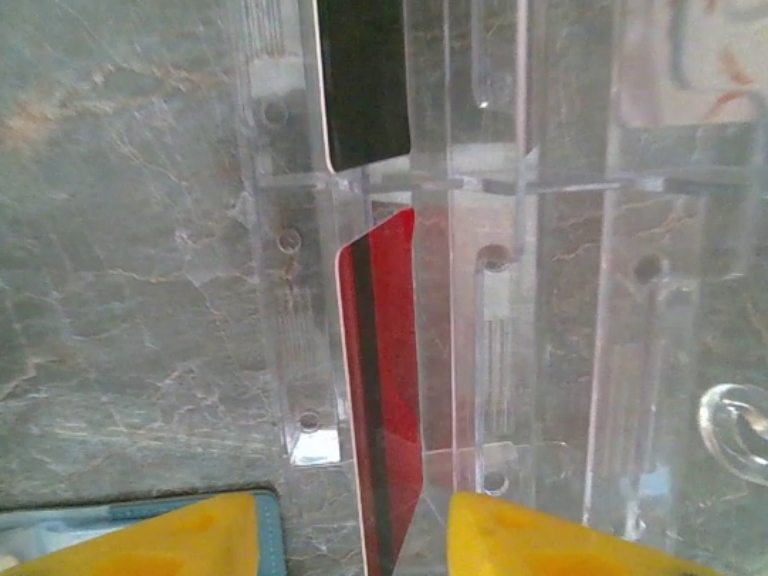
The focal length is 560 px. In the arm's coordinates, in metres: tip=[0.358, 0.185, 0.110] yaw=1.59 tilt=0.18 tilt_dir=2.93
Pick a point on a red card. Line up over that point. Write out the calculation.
Red card: pixel (384, 399)
Where the gripper would land: (347, 444)
Offset right in the image: about 0.009 m
Offset up in the image: about 0.004 m
Image right, in the arm's axes = (cos(yaw), sin(yaw)) = (cos(1.59), sin(1.59)) = (-0.019, 1.000)
Image up, in the arm's axes = (-sin(yaw), cos(yaw)) = (-1.000, -0.019)
Move = offset right * image right + offset up * image up = 0.009 * (-0.019, 1.000) + 0.004 * (-1.000, -0.019) = (-0.004, 0.009) m
Target = tip + move = (0.358, 0.185) + (-0.004, 0.009) = (0.354, 0.194) m
Length of the move = sqrt((-0.004)^2 + 0.009^2) = 0.010 m
Lined up before moving (within 0.02 m)? 0.010 < 0.02, so yes
